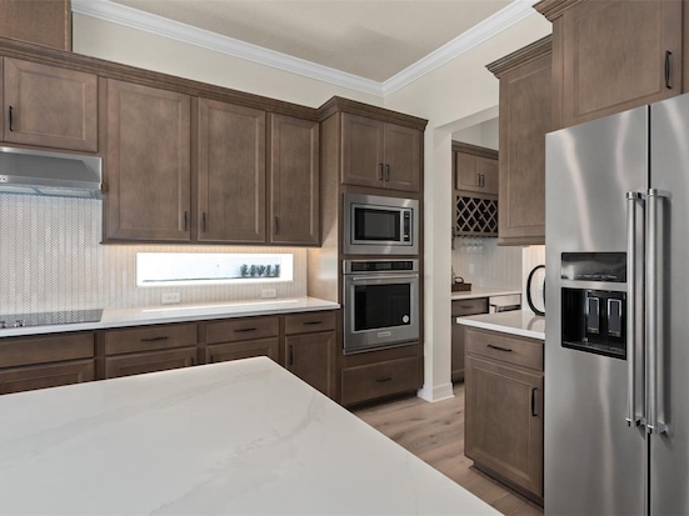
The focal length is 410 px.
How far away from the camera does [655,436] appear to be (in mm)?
1378

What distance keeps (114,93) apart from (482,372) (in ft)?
9.57

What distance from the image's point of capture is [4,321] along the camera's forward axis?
2472mm

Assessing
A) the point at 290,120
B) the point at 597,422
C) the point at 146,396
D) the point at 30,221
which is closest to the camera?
the point at 146,396

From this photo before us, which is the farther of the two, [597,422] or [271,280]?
[271,280]

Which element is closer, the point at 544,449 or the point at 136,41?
the point at 544,449

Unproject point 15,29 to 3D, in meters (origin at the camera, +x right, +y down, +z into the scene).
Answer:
(-2.01, -1.40, 2.60)

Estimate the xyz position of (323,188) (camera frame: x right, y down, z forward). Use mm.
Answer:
(-177, -600, 3496)

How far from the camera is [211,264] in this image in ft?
11.2

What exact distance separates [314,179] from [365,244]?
716mm

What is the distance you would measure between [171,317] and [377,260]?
1.62 m

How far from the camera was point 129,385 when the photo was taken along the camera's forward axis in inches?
43.2

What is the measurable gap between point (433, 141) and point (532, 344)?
220 centimetres

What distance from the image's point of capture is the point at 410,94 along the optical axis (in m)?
3.86

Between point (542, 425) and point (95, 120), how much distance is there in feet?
10.4

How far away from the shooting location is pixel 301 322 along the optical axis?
3119 millimetres

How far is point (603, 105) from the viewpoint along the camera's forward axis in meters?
1.68

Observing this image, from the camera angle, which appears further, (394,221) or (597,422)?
(394,221)

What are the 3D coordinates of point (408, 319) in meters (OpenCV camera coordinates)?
(0.57, 0.54, 3.57)

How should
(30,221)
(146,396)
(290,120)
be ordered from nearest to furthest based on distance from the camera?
1. (146,396)
2. (30,221)
3. (290,120)

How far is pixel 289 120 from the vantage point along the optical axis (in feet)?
11.1

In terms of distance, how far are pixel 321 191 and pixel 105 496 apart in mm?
3055

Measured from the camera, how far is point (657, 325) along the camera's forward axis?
1.35m
